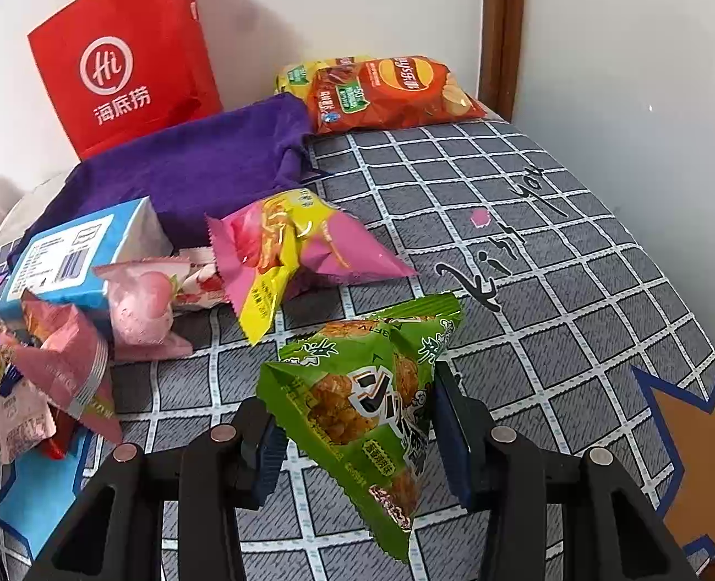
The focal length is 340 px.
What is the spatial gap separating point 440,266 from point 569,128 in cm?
38.9

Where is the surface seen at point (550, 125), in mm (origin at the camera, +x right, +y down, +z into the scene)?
(307, -262, 430)

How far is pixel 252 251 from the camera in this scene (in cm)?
18.8

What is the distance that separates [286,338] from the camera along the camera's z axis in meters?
0.191

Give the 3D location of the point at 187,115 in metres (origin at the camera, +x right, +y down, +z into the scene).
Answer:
(-0.226, -0.230, 0.365)

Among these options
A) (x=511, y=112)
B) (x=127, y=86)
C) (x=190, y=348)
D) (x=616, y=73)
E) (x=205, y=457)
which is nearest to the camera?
(x=205, y=457)

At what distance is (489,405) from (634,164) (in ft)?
1.243

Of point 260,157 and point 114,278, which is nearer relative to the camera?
point 114,278

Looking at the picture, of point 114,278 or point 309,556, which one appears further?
point 114,278

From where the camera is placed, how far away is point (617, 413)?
0.136 meters

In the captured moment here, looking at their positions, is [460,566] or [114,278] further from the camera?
[114,278]

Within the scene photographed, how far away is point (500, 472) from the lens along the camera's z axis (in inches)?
2.60

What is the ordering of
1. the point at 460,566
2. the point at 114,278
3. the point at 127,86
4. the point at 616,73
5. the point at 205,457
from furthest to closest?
1. the point at 127,86
2. the point at 616,73
3. the point at 114,278
4. the point at 460,566
5. the point at 205,457

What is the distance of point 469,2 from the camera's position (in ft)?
1.299

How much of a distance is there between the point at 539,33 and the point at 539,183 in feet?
1.086

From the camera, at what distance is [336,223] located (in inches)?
6.53

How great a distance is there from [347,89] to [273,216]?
241 mm

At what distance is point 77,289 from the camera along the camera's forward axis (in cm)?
15.5

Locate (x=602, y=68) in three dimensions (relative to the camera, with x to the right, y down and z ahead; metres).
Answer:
(0.316, -0.285, 0.279)

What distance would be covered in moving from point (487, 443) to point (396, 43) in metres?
0.581

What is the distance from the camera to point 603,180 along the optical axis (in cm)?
36.0

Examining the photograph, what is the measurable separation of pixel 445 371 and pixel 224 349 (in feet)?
0.449

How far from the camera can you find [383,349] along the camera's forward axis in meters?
0.094
